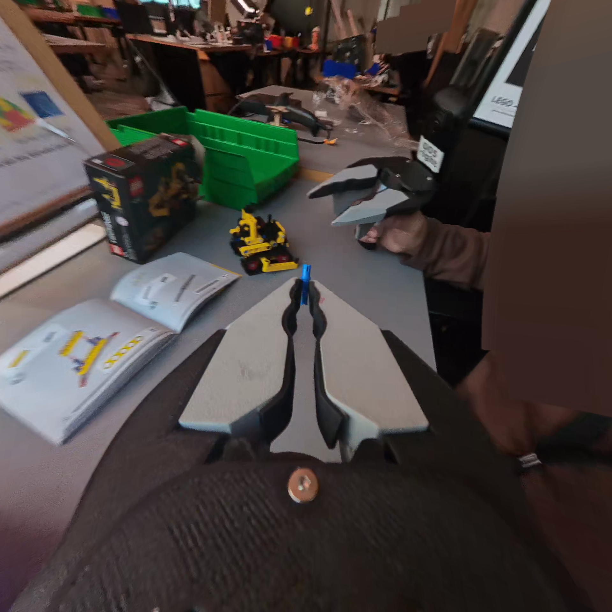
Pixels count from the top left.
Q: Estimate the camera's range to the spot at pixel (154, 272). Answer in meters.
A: 0.319 meters.
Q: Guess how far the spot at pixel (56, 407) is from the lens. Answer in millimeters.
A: 207 millimeters.
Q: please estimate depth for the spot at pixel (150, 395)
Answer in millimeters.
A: 71 millimeters.
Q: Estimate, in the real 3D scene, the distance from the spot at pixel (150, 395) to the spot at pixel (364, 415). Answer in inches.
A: 2.3 inches.
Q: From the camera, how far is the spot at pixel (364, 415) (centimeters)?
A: 6.6 centimeters.
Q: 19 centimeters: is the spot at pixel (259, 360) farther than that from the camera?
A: No.
